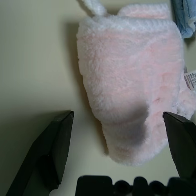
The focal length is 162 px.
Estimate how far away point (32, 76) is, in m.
0.108
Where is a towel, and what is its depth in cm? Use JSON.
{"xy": [131, 81], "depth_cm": 13.1}
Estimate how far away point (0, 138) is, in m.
0.095
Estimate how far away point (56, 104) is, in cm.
12.1
